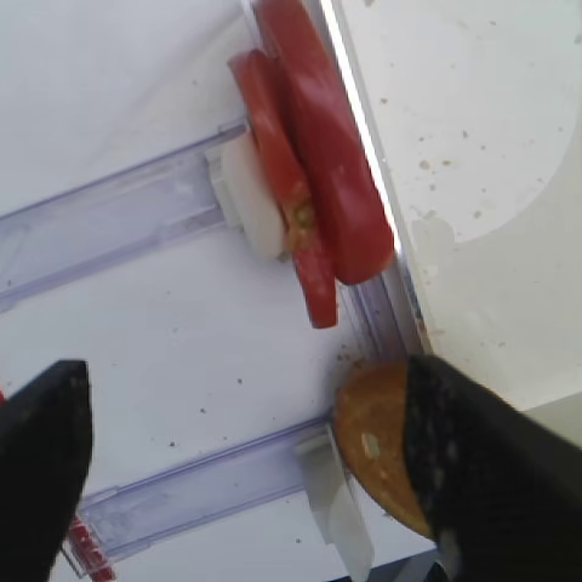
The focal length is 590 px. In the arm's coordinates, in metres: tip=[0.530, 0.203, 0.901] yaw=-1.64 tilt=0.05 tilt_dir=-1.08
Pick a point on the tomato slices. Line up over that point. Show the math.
Tomato slices: at (323, 206)
Where the gripper would land: (231, 225)
Offset right in the picture ≈ 0.024 m
Offset up in the picture ≈ 0.024 m
Picture right, in the arm's axes = (cos(yaw), sin(yaw)) = (cos(-1.64), sin(-1.64)) = (-0.069, -0.998)
Picture up, in the arm's axes = (-sin(yaw), cos(yaw)) = (0.998, -0.069)
Move = offset right × picture right + offset up × picture up = 0.024 × (-0.069, -0.998) + 0.024 × (0.998, -0.069) = (0.022, -0.026) m
Target = tip + move = (0.530, 0.203) + (0.022, -0.026) = (0.552, 0.177) m
Length of the move = √(0.022² + (-0.026)²) = 0.034 m
Lined up before the move (within 0.02 m)? 0.034 ≥ 0.02, so no
